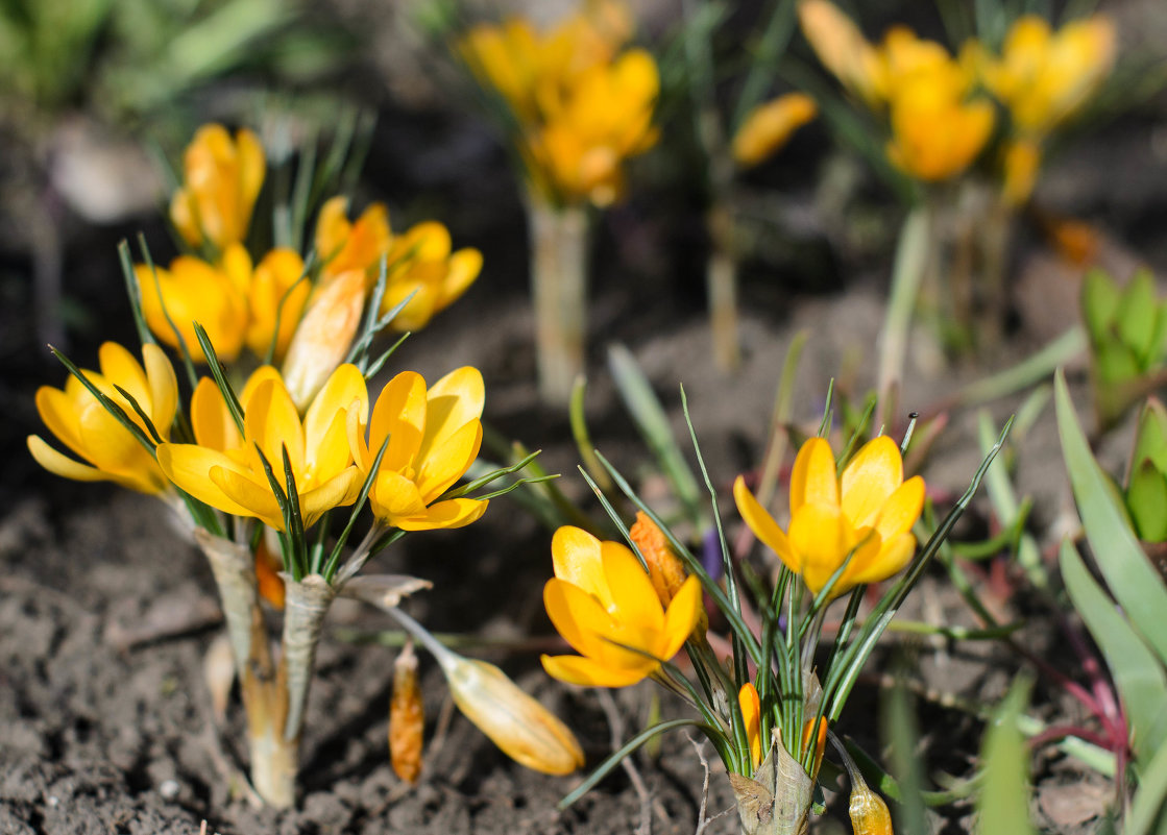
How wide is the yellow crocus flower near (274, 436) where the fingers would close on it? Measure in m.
In reality, the yellow crocus flower near (274, 436) is 0.04 meters wide.
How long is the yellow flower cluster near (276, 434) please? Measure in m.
From one end to the other, the yellow flower cluster near (276, 434) is roughly 0.08 meters.
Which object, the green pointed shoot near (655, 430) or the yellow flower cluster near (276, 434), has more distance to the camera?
Between the green pointed shoot near (655, 430) and the yellow flower cluster near (276, 434), the one lying at greater depth is the green pointed shoot.
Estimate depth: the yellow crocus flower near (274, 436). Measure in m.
The distance from the camera to the yellow crocus flower near (274, 436) is 0.23 meters.
